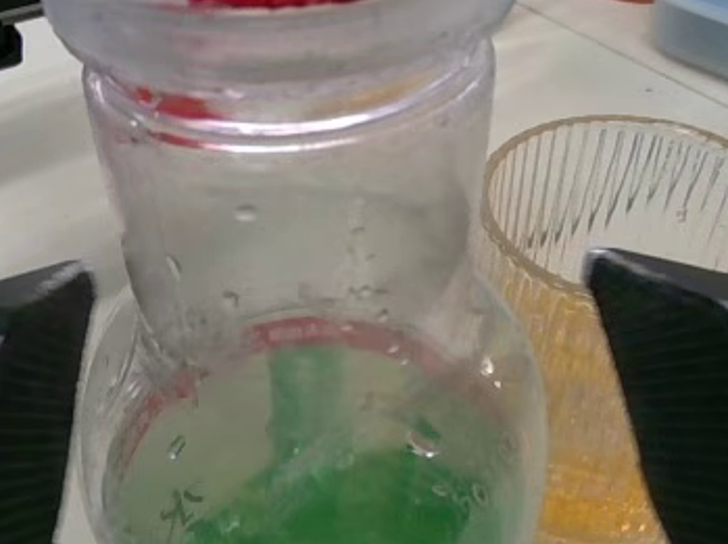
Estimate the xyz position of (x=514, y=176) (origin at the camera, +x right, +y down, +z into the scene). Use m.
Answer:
(0.035, -0.023, 0.197)

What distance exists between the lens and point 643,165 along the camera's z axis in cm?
21.2

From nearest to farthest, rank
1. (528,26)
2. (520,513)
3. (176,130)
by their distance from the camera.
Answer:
(176,130) → (520,513) → (528,26)

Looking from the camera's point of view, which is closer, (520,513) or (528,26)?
(520,513)

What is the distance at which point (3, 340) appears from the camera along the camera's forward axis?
0.072m

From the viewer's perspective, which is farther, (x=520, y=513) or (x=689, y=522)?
(x=520, y=513)

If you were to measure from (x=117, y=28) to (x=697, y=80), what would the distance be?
391 millimetres

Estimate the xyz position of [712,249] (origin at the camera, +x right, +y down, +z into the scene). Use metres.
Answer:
(0.082, -0.006, 0.206)

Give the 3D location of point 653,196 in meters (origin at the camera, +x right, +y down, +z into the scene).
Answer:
(0.072, -0.019, 0.213)

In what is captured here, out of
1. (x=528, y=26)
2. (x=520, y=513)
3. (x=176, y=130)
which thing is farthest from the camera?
(x=528, y=26)

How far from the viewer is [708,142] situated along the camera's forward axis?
20.3cm

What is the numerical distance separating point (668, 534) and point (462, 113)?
53 millimetres

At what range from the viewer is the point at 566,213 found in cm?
21.5

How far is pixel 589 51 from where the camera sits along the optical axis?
0.428 metres

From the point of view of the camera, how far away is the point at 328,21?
0.060 m

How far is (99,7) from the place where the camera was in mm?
61

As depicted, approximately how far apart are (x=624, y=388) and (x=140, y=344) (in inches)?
2.35

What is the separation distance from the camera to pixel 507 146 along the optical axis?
0.197 meters

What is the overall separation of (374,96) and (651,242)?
168 mm

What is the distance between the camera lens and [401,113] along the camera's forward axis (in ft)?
0.218

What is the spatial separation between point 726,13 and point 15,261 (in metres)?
0.322

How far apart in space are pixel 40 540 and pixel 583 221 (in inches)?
6.69
